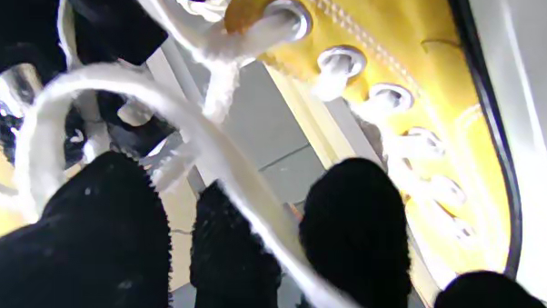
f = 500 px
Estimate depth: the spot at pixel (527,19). 3.9 in
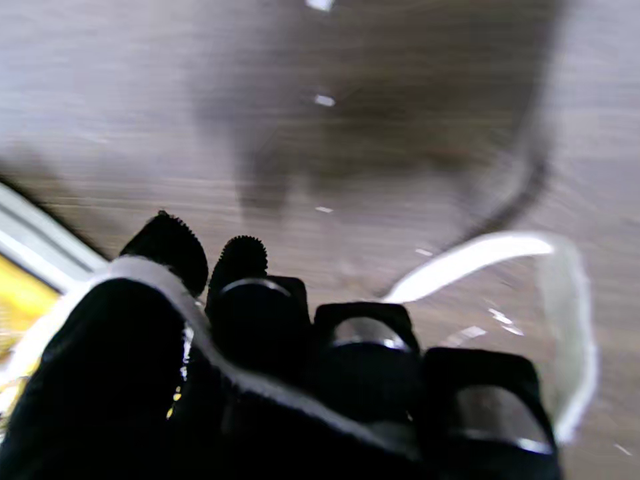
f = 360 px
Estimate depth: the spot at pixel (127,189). 7.0 in
